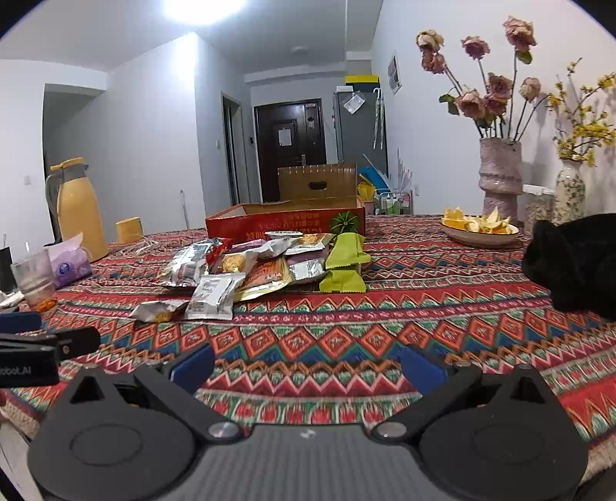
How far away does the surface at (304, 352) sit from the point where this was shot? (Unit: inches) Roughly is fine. about 10 in
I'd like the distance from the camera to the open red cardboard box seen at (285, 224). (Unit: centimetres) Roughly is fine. about 55 cm
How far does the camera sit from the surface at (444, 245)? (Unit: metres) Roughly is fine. about 0.50 m
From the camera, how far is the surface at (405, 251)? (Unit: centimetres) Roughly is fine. about 48 cm
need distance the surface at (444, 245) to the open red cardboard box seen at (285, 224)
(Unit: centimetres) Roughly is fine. about 31 cm
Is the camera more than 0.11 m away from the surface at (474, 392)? no
